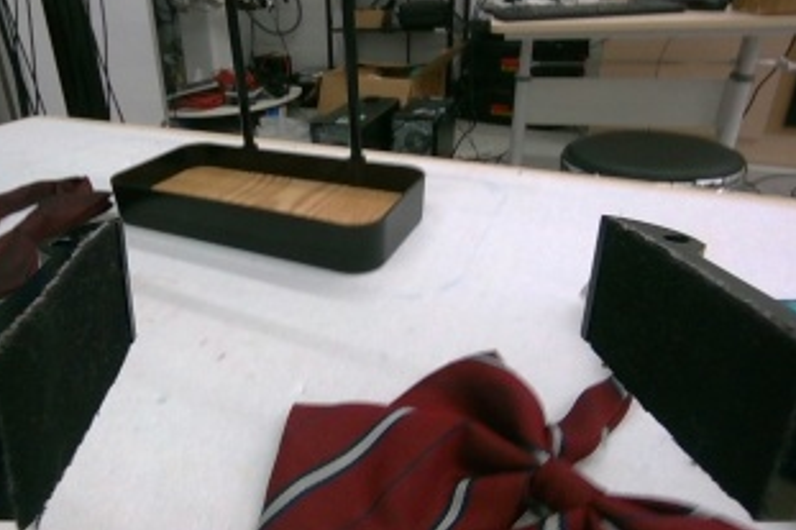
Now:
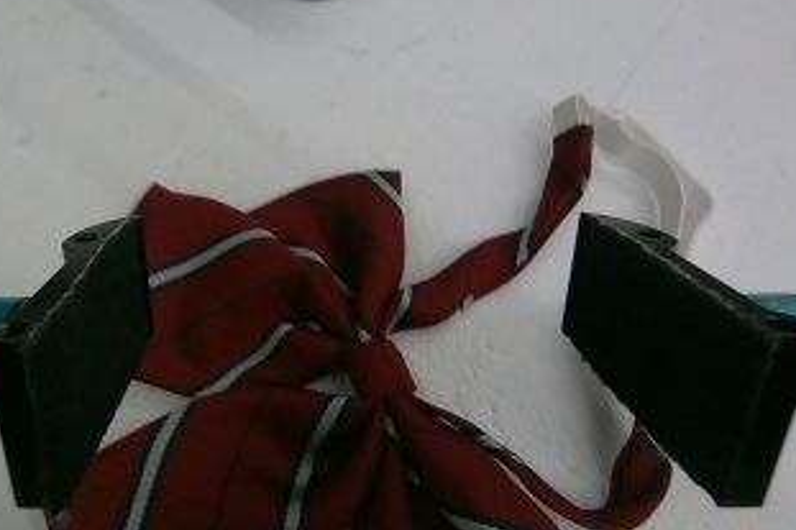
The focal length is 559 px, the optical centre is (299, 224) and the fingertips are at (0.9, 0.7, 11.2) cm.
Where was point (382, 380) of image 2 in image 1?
[578, 488]
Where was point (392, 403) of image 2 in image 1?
[599, 504]
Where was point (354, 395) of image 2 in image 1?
[559, 514]
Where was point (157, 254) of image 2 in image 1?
[322, 452]
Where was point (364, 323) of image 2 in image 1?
[537, 448]
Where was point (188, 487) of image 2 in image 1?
out of view
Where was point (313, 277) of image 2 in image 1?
[473, 426]
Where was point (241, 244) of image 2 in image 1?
[395, 421]
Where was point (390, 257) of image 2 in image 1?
[528, 396]
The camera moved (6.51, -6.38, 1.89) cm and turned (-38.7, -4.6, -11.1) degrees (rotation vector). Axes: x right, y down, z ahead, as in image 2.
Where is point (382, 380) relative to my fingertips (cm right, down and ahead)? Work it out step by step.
Same point in image 1: (578, 488)
Lens distortion: small
Without the rotation = (578, 488) rotated by (38.7, 4.6, 11.1) degrees = (588, 145)
Disparity in y = 145 - 380 = -235 px
Pixels from centre = 145 - 224 = -79 px
Depth = (focal length * move down - pixels from centre * move ahead) / disparity = (559 * (-6.38) - (-79) * 1.89) / (-235) = (-3566.42 - (-149.31)) / (-235) = -3417.11 / (-235) = 14.5 cm
Right of the camera = (x - centre x) * depth / focal length = (382 - 299) * 14.5 / 559 = 2.2 cm
Down from the camera = (y - centre y) * depth / focal length = (380 - 224) * 14.5 / 559 = 4.0 cm
Offset = (right, down, depth) - fingertips = (2.2, 4.0, 14.5) - (0.9, 0.7, 11.2) = (1.3, 3.3, 3.3) cm
Is that point where the fingertips would close? no
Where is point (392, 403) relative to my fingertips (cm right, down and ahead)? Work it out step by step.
Same point in image 1: (599, 504)
Lens distortion: small
Without the rotation = (599, 504) rotated by (38.7, 4.6, 11.1) degrees = (600, 162)
Disparity in y = 162 - 403 = -241 px
Pixels from centre = 162 - 224 = -62 px
Depth = (focal length * move down - pixels from centre * move ahead) / disparity = (559 * (-6.38) - (-62) * 1.89) / (-241) = (-3566.42 - (-117.18)) / (-241) = -3449.24 / (-241) = 14.3 cm
Right of the camera = (x - centre x) * depth / focal length = (392 - 299) * 14.3 / 559 = 2.4 cm
Down from the camera = (y - centre y) * depth / focal length = (403 - 224) * 14.3 / 559 = 4.6 cm
Offset = (right, down, depth) - fingertips = (2.4, 4.6, 14.3) - (0.9, 0.7, 11.2) = (1.5, 3.9, 3.1) cm
Is that point where the fingertips would close? no
